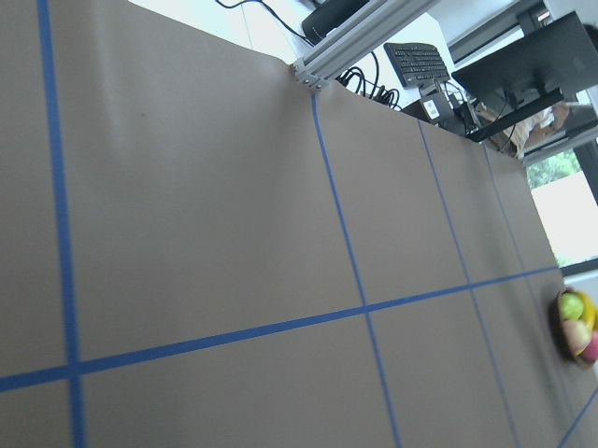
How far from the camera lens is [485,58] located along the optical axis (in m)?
1.14

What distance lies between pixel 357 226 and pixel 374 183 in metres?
0.12

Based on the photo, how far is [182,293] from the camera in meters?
0.43

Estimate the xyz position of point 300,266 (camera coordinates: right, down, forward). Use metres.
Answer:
(0.002, 0.053, 0.562)

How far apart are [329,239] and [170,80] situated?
0.29 meters

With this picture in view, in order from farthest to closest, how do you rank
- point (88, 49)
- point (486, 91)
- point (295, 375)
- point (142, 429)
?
point (486, 91) > point (295, 375) > point (88, 49) > point (142, 429)

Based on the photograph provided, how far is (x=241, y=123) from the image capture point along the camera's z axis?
0.57 metres

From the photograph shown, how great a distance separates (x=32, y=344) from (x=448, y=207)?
0.85 metres

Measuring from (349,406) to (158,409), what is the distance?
0.850 feet

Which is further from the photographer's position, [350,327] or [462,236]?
[462,236]

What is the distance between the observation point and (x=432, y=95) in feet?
4.15

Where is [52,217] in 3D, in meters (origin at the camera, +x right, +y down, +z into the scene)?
(-0.207, -0.007, 0.363)

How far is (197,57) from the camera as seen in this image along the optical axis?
553 millimetres

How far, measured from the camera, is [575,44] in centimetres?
112.2

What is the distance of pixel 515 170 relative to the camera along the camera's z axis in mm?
1494

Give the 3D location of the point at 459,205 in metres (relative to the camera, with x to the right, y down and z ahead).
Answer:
(0.376, -0.047, 1.019)

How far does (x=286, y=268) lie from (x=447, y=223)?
52.3cm

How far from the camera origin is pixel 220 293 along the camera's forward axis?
45.9 centimetres

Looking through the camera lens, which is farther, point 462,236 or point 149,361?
point 462,236

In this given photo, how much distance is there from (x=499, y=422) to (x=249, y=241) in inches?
25.07

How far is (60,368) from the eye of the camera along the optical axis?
1.087ft

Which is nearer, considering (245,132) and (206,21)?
(245,132)

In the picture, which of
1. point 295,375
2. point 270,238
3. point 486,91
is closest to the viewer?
point 295,375
